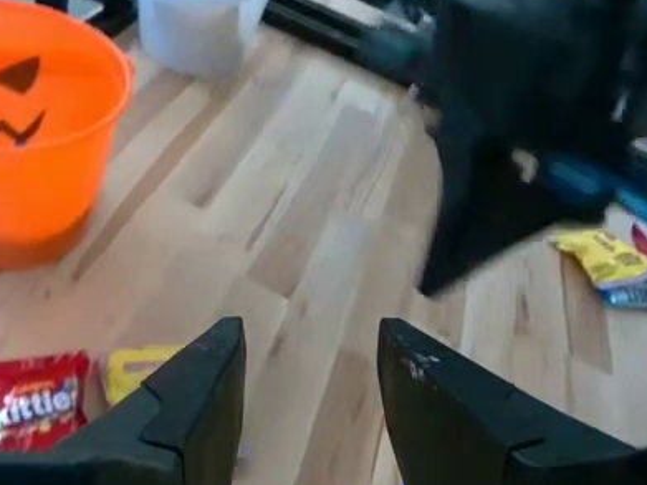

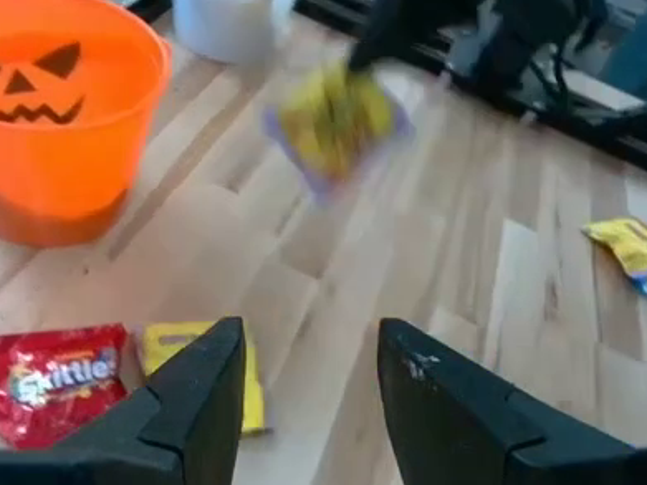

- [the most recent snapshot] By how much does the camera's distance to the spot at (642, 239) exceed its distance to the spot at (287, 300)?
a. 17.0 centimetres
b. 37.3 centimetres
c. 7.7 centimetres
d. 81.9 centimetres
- a. 17.0 centimetres
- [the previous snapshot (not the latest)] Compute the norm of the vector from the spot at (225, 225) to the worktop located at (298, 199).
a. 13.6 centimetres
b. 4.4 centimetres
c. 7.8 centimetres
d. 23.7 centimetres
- c. 7.8 centimetres
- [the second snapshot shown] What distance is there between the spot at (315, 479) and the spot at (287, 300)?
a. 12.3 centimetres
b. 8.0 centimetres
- a. 12.3 centimetres
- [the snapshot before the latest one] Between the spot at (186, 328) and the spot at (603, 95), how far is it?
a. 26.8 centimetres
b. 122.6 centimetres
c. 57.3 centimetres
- a. 26.8 centimetres
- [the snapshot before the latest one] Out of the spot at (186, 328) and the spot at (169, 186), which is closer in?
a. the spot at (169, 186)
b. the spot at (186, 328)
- b. the spot at (186, 328)
